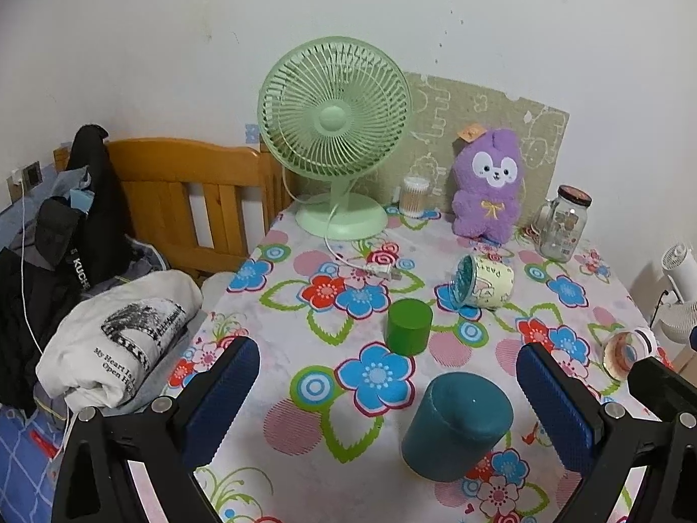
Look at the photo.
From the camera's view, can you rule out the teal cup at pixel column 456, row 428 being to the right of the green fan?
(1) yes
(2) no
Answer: 2
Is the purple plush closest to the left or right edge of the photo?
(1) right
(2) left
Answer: 1
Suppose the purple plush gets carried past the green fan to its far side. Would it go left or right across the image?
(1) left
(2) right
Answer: 1
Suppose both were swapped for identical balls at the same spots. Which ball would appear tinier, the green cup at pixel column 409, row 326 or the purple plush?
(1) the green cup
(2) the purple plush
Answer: 2
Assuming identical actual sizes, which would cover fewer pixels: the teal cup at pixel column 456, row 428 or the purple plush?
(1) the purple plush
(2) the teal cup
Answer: 1
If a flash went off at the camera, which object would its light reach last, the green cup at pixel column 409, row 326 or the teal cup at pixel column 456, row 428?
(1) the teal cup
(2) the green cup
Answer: 2
